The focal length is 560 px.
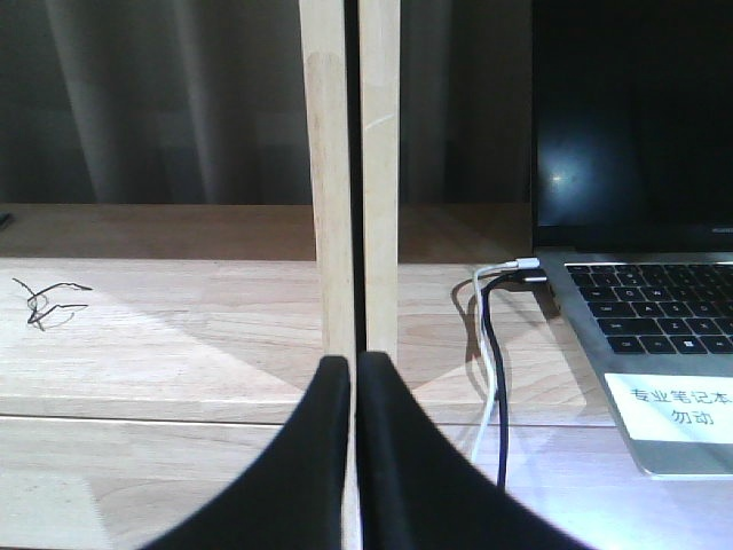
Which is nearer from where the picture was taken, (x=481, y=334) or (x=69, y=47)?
(x=481, y=334)

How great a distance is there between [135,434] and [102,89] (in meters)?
0.43

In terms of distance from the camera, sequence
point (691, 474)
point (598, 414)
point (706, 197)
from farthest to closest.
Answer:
point (706, 197) > point (598, 414) > point (691, 474)

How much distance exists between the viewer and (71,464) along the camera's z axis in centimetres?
37.4

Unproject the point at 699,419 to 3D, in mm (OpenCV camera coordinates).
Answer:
(184, 90, 304)

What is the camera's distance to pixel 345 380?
102 mm

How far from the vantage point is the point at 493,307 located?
0.42 meters

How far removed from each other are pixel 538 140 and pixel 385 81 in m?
0.26

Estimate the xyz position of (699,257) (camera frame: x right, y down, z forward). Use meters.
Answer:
(0.271, 0.005, 0.447)

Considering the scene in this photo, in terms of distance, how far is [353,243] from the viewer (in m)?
0.29

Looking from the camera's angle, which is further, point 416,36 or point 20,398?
point 416,36

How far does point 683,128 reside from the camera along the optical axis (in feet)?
1.50

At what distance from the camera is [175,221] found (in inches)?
22.63

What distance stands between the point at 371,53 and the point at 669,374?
0.25 meters

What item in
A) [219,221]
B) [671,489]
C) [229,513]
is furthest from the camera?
[219,221]

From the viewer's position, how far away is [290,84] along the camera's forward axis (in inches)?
25.34

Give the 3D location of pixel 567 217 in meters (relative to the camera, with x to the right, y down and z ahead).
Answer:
(0.176, -0.027, 0.469)

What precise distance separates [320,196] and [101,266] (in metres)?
0.30

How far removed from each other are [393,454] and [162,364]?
32.4cm

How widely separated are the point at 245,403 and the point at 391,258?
0.427 feet

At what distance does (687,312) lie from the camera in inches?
15.24

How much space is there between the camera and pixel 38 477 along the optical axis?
377 mm

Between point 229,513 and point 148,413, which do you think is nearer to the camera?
point 229,513
